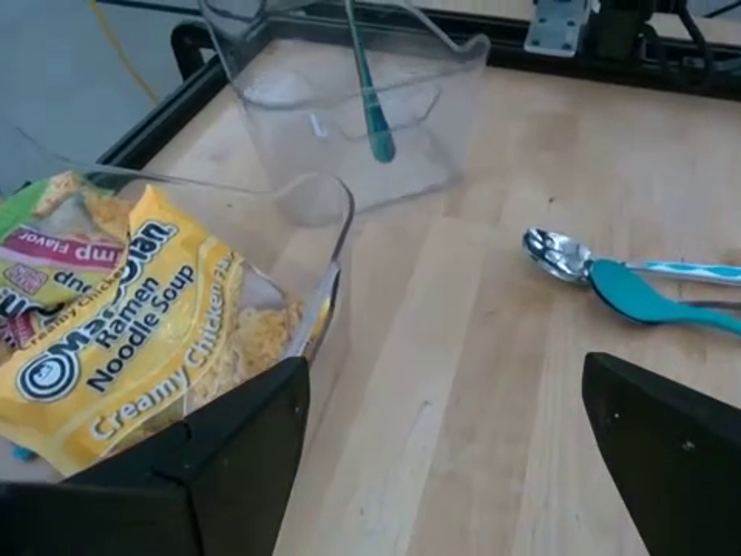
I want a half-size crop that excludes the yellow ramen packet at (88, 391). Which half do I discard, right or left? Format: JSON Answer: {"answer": "left"}
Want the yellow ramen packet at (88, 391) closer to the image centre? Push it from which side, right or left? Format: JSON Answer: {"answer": "left"}
